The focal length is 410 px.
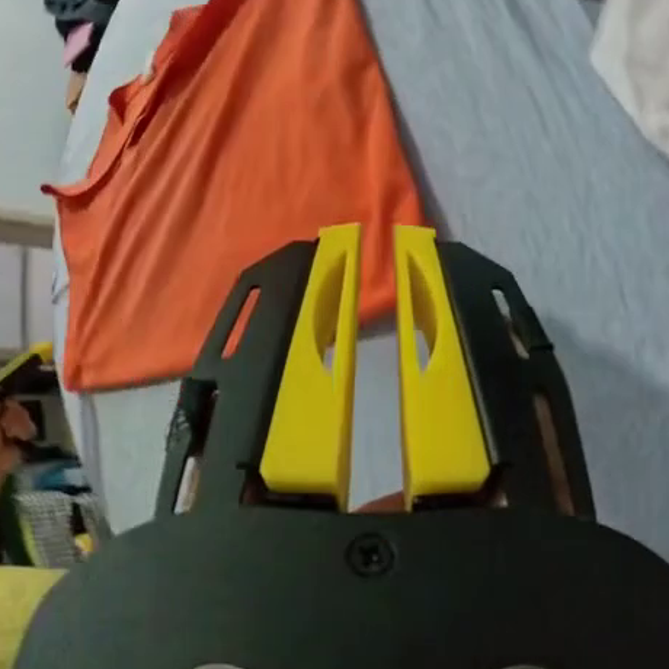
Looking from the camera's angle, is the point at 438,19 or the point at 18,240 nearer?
the point at 438,19

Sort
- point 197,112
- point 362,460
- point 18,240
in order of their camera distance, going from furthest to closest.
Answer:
1. point 18,240
2. point 197,112
3. point 362,460

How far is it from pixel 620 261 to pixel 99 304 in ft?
2.237

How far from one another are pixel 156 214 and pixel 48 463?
204.0 cm

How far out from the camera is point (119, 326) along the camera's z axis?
556 millimetres

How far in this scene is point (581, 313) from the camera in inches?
7.89

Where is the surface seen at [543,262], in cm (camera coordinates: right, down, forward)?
(12.0, -3.8, 21.1)

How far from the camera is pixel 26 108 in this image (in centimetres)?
224.0

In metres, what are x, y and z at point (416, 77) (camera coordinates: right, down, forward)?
(0.057, -0.184, 0.249)

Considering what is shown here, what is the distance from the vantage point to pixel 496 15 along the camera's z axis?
20.3 cm

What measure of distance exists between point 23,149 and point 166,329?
3.022 metres

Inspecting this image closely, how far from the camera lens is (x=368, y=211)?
0.891 ft

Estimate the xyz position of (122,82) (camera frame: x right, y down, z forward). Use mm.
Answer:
(-431, -463, 631)

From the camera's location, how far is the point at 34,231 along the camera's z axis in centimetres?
238.4

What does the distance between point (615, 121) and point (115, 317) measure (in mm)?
638

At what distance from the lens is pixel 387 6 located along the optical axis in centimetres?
25.7

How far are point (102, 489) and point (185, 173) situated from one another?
0.596m

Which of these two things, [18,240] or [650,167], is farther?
[18,240]

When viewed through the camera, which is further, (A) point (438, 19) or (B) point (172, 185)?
(B) point (172, 185)

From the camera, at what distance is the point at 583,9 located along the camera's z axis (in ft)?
0.546

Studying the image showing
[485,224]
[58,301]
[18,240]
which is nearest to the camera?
[485,224]

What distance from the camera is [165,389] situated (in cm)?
47.5

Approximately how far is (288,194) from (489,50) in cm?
19.3
